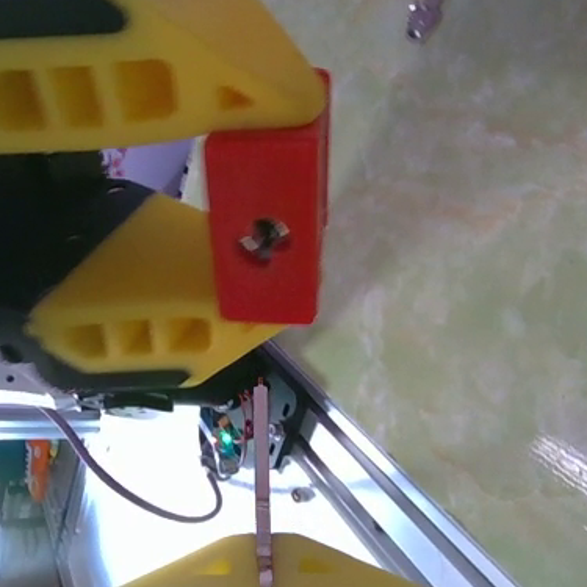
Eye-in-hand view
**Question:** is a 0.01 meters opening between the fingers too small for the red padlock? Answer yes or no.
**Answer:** Yes.

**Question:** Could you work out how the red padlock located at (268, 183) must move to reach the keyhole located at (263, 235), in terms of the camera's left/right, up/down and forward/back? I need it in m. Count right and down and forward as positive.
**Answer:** [-0.001, 0.008, 0.008]

